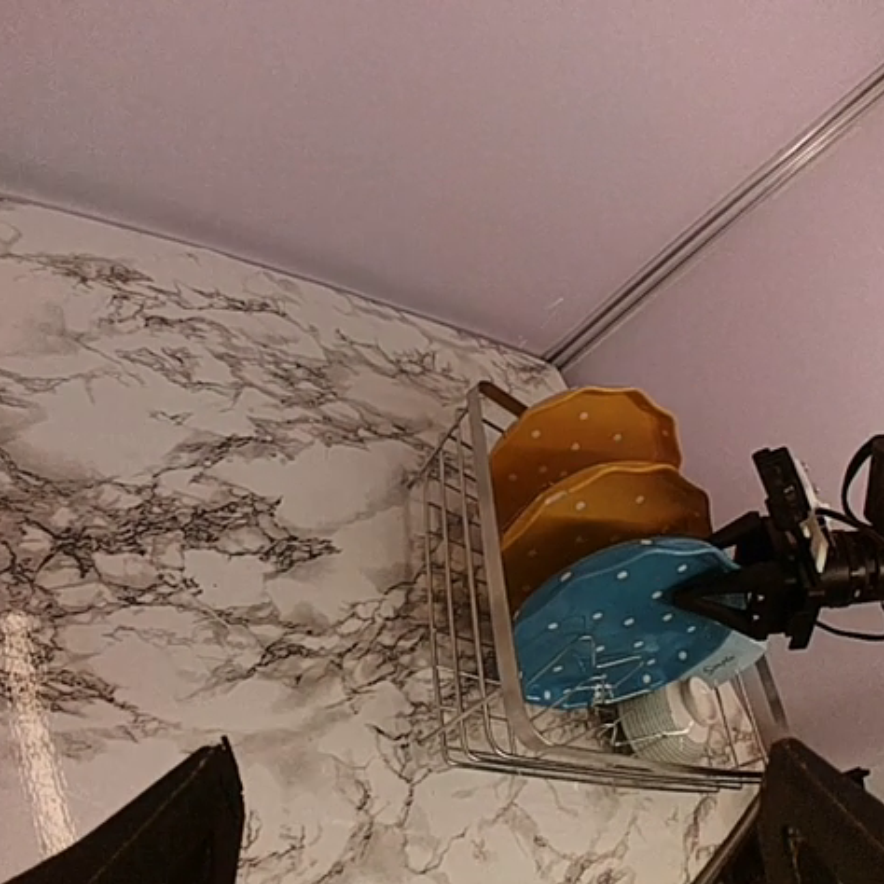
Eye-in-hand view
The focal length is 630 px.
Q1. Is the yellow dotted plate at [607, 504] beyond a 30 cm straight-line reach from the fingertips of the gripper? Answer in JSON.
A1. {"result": true}

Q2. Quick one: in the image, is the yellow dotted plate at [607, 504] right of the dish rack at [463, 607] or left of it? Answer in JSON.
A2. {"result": "right"}

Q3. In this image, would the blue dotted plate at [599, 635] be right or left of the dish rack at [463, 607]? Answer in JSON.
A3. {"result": "right"}

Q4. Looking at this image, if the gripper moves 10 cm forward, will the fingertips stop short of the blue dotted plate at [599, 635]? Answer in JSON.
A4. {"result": true}

